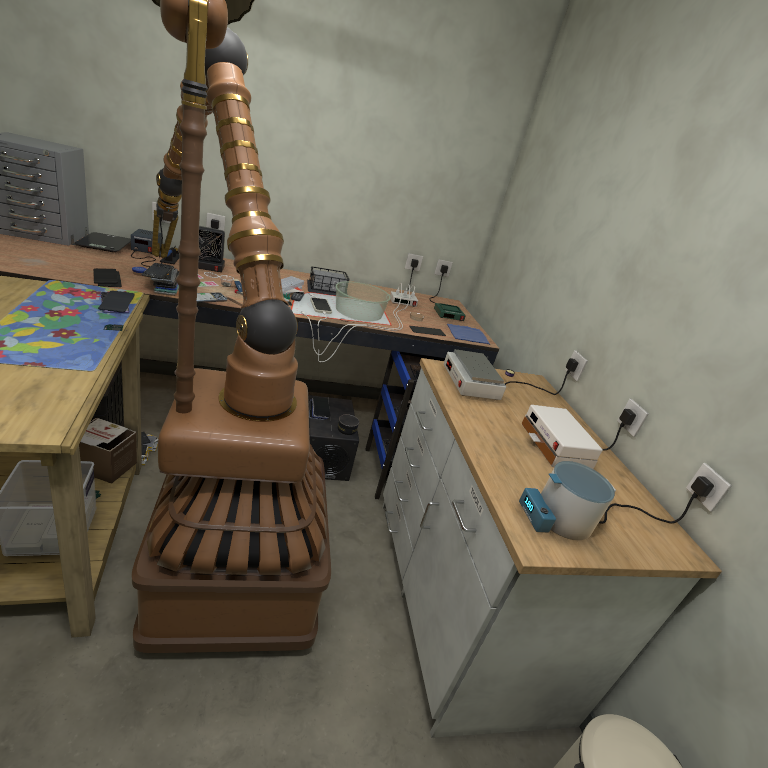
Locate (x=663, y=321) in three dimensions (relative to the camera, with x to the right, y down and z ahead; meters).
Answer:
(0.795, -0.178, 1.322)

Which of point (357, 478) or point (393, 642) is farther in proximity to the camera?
point (357, 478)

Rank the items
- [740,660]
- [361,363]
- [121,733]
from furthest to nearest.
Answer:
[361,363], [121,733], [740,660]

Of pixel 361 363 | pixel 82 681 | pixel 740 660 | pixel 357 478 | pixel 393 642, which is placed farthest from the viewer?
pixel 361 363

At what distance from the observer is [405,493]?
1.729 metres

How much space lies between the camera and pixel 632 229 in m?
1.483

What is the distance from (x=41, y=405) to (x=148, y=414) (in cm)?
125.1

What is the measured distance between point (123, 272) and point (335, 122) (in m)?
1.133

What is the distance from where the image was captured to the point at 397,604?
165.5cm

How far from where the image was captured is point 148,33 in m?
1.852

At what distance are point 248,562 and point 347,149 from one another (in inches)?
72.42

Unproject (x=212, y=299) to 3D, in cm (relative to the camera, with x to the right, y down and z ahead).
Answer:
(-66.0, -32.5, 178.8)

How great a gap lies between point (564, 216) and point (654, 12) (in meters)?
0.658

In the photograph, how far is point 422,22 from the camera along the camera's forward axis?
197.2 centimetres

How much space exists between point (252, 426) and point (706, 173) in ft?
4.513

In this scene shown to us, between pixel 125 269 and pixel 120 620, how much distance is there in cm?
128.9

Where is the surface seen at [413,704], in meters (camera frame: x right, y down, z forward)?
(0.087, 0.948, 1.374)

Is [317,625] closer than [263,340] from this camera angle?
No

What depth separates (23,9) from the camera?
69.32 inches

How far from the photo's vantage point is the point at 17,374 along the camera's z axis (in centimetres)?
113.3

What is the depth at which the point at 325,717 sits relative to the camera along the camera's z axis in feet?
4.234

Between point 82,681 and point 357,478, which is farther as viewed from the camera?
point 357,478

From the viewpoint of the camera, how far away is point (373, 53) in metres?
2.000
